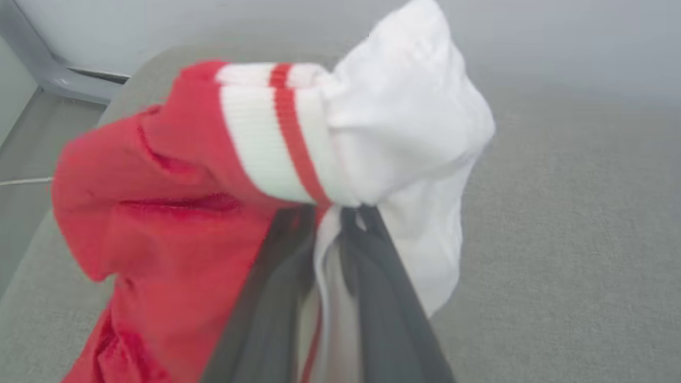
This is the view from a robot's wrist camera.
- Could you estimate how far pixel (516, 110) is from the camera? Use millimeters. A rough figure will do.
- Around 380 mm.
- Compare pixel (378, 7) with pixel (45, 11): which one is closer to the camera?
- Pixel (378, 7).
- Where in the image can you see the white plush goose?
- There isn't a white plush goose in this view.
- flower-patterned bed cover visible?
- No.
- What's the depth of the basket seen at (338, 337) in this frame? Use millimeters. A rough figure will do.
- No basket in view, so I can't say.
- Which of the two, pixel (579, 138) or the grey fabric-covered table seen at (623, 275), is further from the camera?
- Pixel (579, 138).
